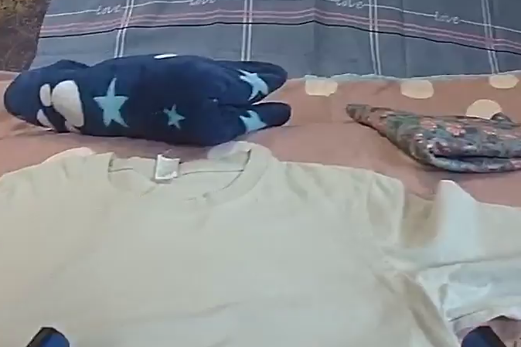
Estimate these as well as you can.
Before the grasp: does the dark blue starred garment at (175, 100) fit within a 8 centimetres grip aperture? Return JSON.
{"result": false}
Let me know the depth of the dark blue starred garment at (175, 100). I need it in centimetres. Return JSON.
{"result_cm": 49.6}
